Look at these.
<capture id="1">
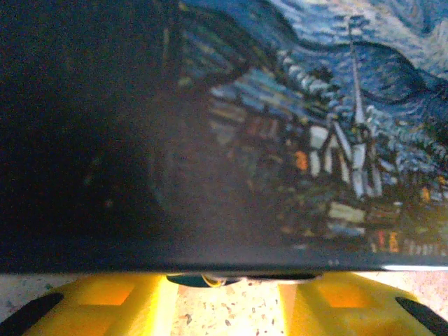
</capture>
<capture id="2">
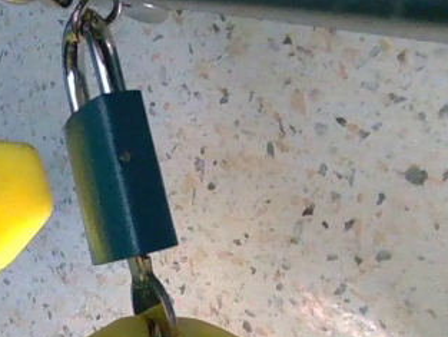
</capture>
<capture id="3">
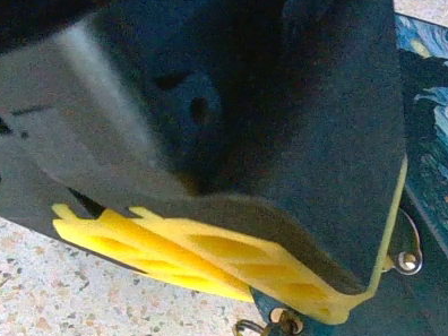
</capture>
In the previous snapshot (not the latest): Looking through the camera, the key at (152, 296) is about nine centimetres away.
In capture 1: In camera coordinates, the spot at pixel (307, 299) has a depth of six centimetres.
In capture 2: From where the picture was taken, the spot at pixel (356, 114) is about eleven centimetres away.
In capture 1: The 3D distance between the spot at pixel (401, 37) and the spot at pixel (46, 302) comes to ten centimetres.
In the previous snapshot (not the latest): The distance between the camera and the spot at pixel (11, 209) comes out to eleven centimetres.
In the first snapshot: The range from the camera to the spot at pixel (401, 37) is six centimetres.
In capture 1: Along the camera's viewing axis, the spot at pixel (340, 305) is seven centimetres out.
